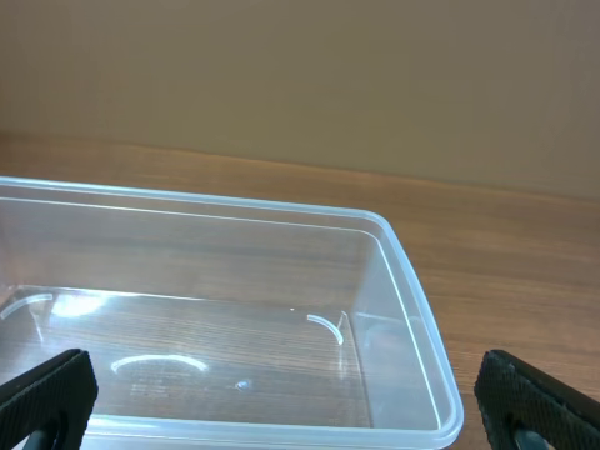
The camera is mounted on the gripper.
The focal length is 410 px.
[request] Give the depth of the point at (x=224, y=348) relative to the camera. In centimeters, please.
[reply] Roughly 31.0 centimeters from the viewpoint.
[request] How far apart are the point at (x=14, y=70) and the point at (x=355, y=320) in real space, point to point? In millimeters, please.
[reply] ~578 millimeters
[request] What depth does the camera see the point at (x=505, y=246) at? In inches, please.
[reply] It's roughly 19.2 inches from the lens.
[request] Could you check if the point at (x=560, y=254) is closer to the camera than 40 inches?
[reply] yes
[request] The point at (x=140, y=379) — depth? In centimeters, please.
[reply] Its depth is about 27.8 centimeters.
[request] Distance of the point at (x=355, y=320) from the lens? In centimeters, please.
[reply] Around 35.0 centimeters.
